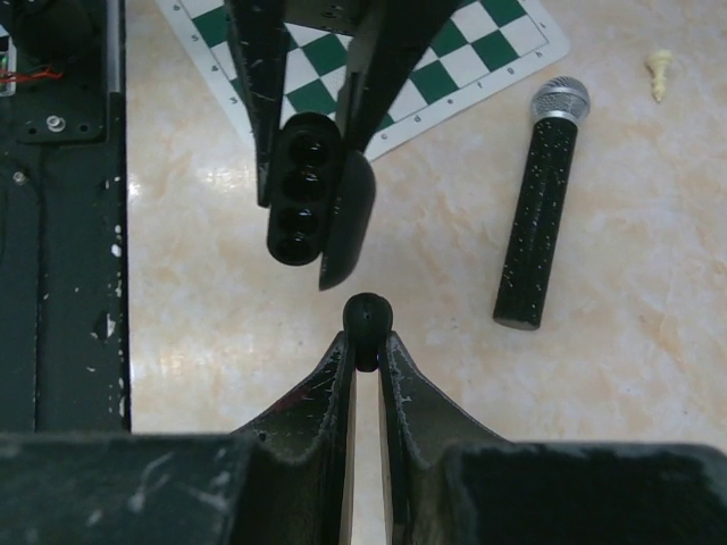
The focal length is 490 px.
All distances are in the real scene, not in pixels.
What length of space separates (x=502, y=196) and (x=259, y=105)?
12.49 inches

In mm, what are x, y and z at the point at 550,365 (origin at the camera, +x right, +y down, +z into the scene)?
(161, 79, 414)

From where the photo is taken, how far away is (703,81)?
492 millimetres

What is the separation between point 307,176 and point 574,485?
167 mm

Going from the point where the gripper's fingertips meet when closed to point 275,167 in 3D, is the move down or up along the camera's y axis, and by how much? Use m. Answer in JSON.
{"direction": "up", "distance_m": 0.060}

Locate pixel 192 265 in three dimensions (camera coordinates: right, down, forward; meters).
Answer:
(-0.141, -0.006, 0.413)

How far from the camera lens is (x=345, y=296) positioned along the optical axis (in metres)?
0.415

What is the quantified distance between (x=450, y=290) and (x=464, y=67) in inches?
8.69

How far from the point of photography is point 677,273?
44.1cm

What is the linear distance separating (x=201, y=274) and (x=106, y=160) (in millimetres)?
130

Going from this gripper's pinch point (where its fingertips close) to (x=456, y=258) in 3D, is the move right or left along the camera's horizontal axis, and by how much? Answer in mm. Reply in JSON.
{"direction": "right", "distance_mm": 80}

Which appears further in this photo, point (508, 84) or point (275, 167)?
point (508, 84)

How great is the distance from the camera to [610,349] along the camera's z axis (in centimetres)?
42.1

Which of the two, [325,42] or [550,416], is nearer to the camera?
[550,416]

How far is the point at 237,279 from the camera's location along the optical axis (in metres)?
0.413

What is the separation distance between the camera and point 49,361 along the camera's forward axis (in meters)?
0.386

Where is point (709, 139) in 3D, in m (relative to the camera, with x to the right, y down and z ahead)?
(0.348, -0.134, 0.476)

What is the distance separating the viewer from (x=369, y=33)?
17.1 centimetres

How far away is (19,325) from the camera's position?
0.386m

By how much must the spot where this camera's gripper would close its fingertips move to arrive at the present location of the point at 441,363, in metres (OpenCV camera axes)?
(0.063, 0.055, 0.260)

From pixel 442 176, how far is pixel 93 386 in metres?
0.337

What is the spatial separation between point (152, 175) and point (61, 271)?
0.107 m

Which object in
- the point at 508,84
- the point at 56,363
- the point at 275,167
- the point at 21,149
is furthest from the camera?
the point at 508,84

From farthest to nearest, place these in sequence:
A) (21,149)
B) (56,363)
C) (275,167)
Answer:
(21,149)
(56,363)
(275,167)

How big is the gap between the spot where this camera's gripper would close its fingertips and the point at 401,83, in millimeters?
92

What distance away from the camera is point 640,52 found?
0.494 meters

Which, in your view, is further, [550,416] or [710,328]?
[710,328]
